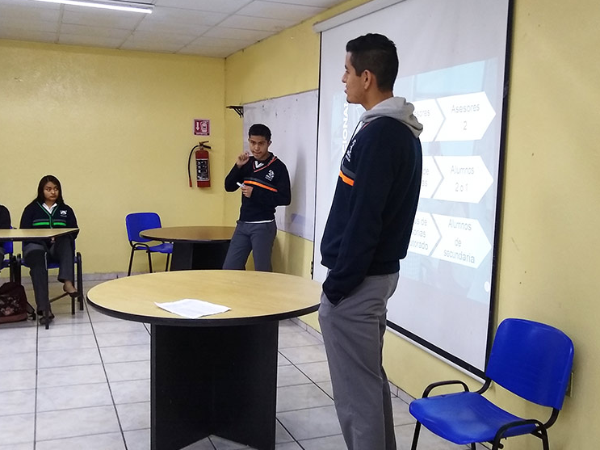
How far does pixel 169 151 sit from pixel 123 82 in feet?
3.18

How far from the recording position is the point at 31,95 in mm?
6618

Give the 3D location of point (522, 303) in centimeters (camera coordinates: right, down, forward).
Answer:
(102, 36, 277)

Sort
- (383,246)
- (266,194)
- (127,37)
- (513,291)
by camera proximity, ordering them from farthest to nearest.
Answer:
(127,37)
(266,194)
(513,291)
(383,246)

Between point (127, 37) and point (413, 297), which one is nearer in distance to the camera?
point (413, 297)

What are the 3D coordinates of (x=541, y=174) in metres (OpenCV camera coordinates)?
(1.06, -0.22, 2.65)

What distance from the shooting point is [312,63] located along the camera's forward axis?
16.4ft

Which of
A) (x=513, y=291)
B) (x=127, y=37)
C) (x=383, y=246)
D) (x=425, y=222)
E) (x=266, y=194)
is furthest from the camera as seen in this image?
(x=127, y=37)

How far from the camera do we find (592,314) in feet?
7.86

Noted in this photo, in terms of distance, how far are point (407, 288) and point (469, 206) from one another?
786 mm

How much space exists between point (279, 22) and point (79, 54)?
279cm

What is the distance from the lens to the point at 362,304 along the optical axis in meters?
2.25

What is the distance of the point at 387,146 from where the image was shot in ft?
7.02

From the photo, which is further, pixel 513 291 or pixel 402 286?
pixel 402 286

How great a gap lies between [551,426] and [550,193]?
3.31 feet

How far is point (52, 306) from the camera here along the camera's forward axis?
572 centimetres

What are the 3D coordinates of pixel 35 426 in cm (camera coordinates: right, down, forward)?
(-143, 109, 317)

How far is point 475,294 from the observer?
3.04 metres

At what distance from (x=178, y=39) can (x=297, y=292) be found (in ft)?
13.7

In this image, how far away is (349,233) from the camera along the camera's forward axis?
2.15m

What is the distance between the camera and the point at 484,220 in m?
2.97

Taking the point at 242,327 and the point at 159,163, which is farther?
the point at 159,163

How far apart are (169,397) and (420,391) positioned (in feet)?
5.09
